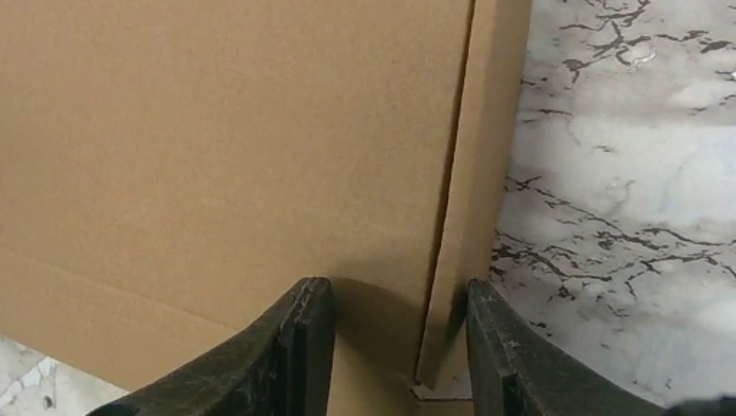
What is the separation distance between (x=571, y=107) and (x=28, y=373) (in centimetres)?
23.9

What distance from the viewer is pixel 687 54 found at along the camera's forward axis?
0.454ft

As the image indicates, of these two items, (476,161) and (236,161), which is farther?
(236,161)

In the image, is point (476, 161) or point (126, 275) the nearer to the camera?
point (476, 161)

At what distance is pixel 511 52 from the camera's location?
0.479ft

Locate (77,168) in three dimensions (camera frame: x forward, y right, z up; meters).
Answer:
(0.196, -0.087, 0.012)

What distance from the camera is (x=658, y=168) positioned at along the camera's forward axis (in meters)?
0.143

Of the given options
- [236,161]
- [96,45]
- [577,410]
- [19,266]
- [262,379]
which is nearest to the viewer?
[577,410]

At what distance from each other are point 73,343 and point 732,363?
191 mm

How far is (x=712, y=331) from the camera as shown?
0.460ft

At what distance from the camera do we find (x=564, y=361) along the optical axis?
9.2cm

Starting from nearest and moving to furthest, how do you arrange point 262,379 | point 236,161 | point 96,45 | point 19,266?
point 262,379 → point 236,161 → point 96,45 → point 19,266

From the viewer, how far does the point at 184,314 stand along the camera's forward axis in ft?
0.592

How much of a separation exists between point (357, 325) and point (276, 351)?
0.168 feet

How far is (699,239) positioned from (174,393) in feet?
0.388

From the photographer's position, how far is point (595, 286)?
15.3 centimetres

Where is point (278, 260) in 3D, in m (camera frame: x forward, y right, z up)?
(0.162, -0.022, -0.013)

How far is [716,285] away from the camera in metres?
0.139

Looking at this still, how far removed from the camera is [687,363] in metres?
0.143

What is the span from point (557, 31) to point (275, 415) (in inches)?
4.42

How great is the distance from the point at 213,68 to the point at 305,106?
3.1cm

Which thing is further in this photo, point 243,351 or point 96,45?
point 96,45

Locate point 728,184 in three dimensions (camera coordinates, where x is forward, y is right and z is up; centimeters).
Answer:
(13.6, 8.2, 0.5)
